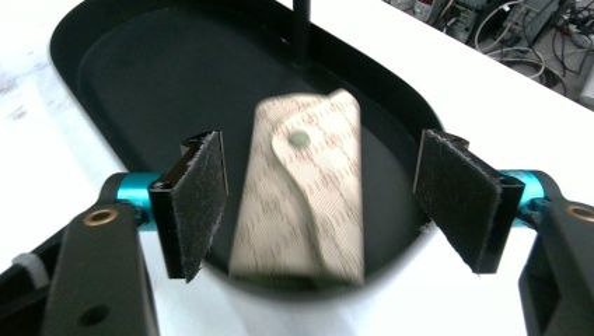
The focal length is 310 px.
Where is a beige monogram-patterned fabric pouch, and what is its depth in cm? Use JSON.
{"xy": [297, 242], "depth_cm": 12.7}
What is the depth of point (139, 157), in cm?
18.4
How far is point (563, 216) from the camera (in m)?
0.066
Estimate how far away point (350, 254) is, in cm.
12.3
